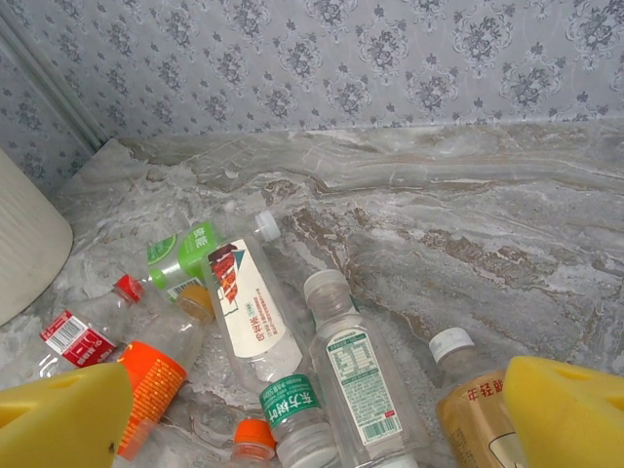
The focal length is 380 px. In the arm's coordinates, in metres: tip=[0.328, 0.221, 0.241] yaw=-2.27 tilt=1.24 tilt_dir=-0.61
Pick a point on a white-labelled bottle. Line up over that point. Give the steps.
White-labelled bottle: pixel (377, 428)
Where the gripper would land: below the image
Error right in the image ≈ -0.005 m
Error up in the image ≈ 0.039 m
Image right, in the arm's axes = (cos(yaw), sin(yaw)) = (cos(-2.27), sin(-2.27)) = (-0.644, -0.765)
Image up, in the arm's axes = (-sin(yaw), cos(yaw)) = (0.765, -0.644)
Move = error right × image right + error up × image up = -0.005 × (-0.644, -0.765) + 0.039 × (0.765, -0.644) = (0.033, -0.021) m
New position = tip + move = (0.328, 0.221) + (0.033, -0.021) = (0.361, 0.200) m
Length of the move = √(0.033² + (-0.021)²) = 0.039 m
Lined up to begin with (within 0.02 m)? 0.039 ≥ 0.02, so no
